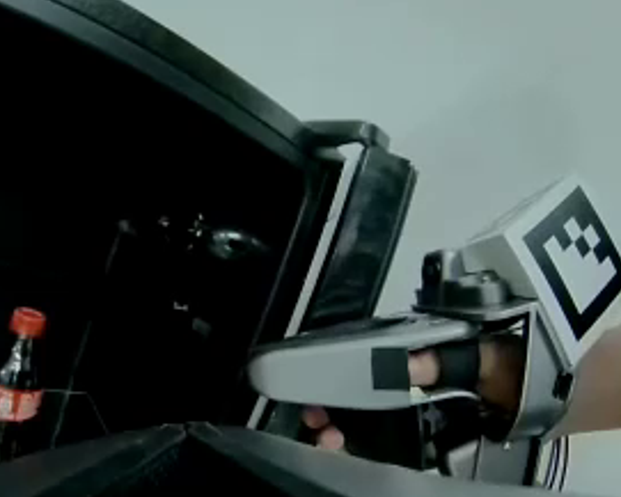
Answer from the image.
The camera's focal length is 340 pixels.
Comparing the spot at <413, 484> with the spot at <399, 69>, the object at greater depth is the spot at <399, 69>.
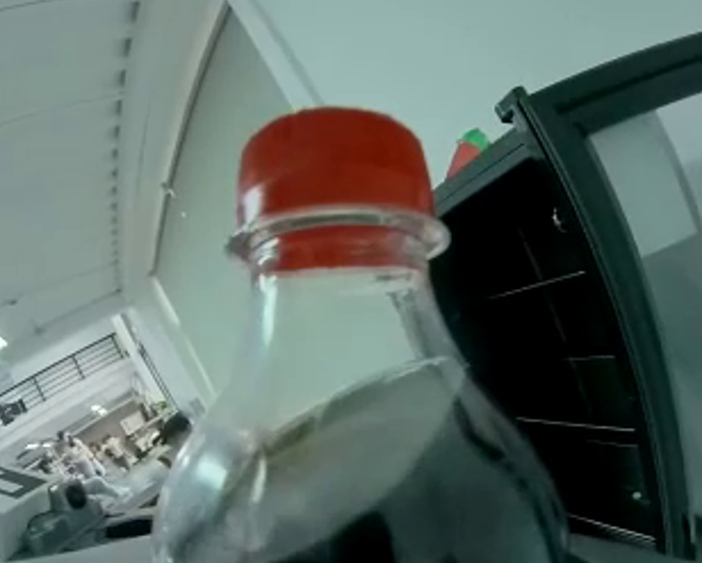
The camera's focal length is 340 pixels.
Comparing the spot at <178, 274> with the spot at <199, 83>, the object at greater depth is the spot at <178, 274>.
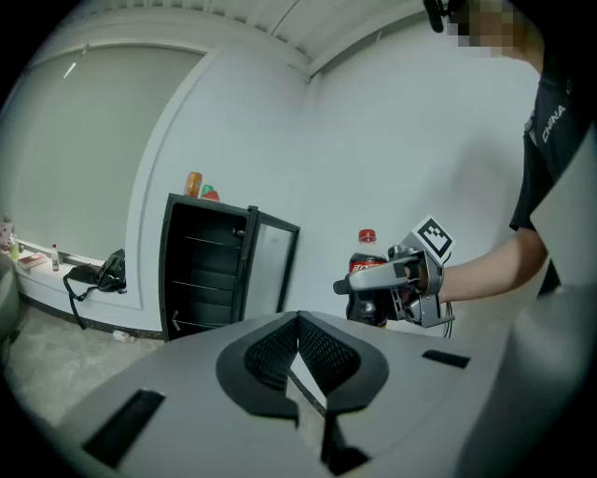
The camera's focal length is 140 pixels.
Comparing the spot at <209, 248> with the spot at <422, 189>, the object at greater depth is the spot at <209, 248>.
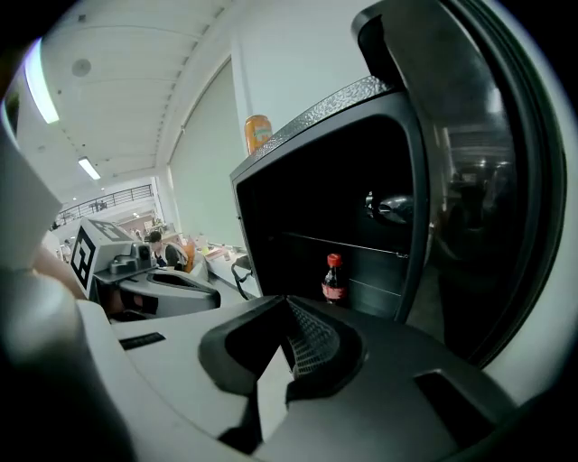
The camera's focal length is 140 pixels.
Comparing the spot at <214, 167> with the spot at <212, 204>, the object at greater depth is the spot at <212, 204>.
